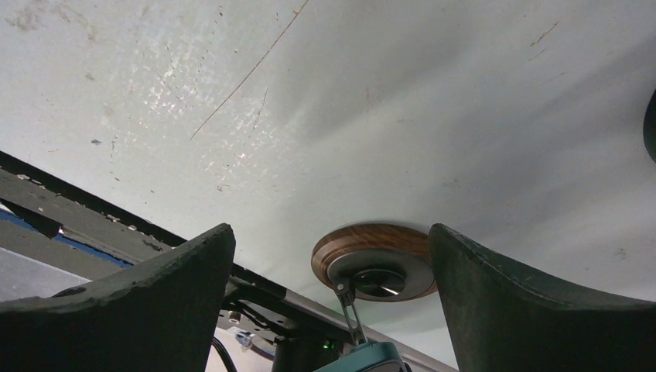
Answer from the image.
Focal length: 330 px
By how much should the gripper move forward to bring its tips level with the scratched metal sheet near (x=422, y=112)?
3.1 cm.
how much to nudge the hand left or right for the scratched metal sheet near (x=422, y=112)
Right: 3.9 cm.
